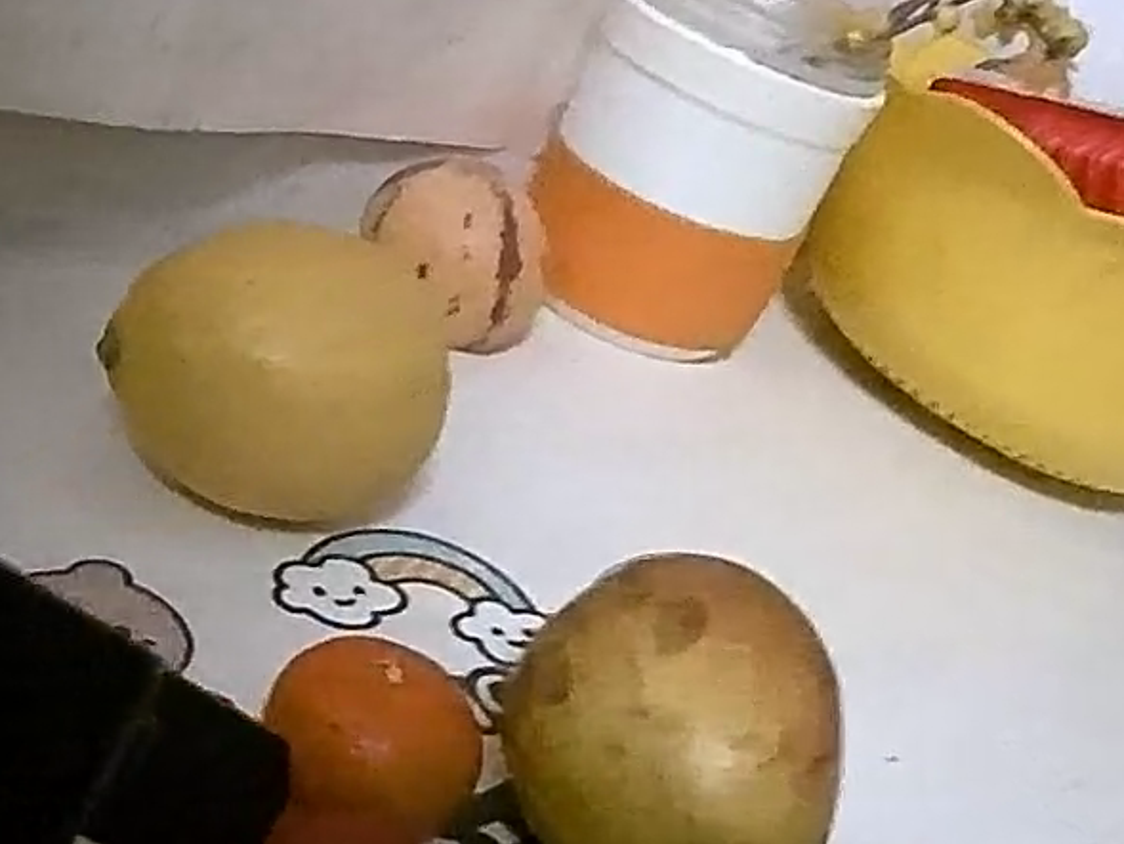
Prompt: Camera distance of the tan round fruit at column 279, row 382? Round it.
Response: Looks like 24 cm.

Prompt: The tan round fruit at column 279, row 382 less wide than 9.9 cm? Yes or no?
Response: yes

